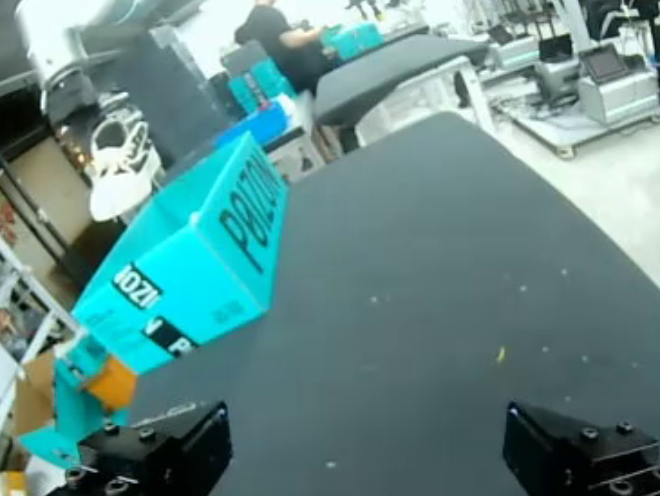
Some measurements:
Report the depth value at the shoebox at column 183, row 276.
46.1 cm
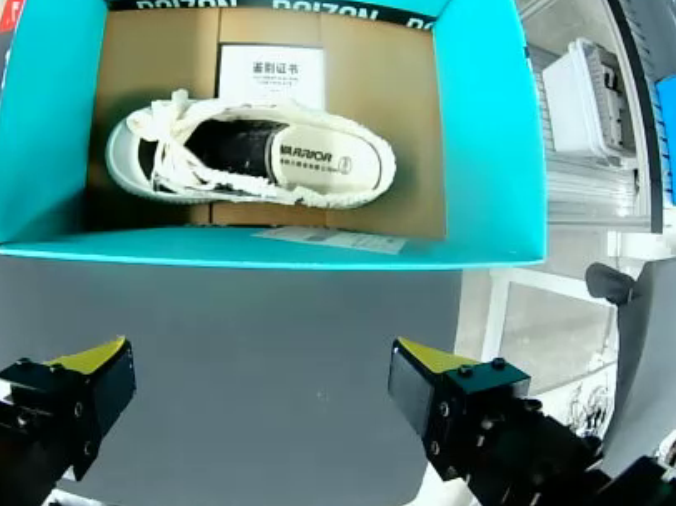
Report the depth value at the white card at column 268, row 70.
32.6 cm
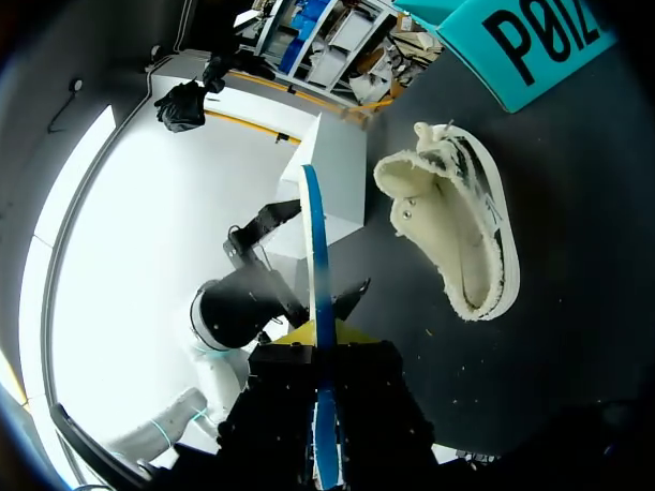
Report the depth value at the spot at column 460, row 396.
18.0 cm
